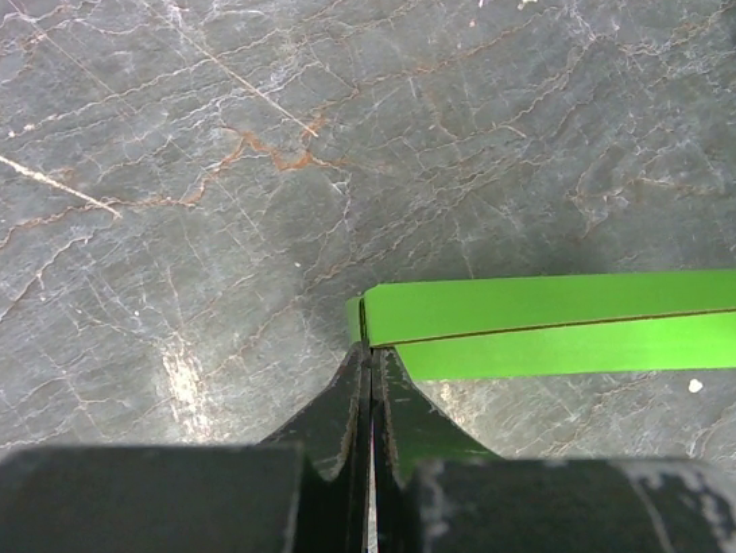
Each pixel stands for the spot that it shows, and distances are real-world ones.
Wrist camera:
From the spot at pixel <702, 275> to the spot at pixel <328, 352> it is 14 cm.
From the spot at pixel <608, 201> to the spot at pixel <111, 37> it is 23 cm.
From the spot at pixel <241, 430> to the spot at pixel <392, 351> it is 11 cm.
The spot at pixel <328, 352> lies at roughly 23 cm from the camera.
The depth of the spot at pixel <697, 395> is 25 cm.
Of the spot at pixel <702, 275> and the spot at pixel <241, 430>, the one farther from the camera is the spot at pixel <241, 430>.
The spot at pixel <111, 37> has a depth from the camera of 22 cm.
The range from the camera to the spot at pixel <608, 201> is 25 cm.
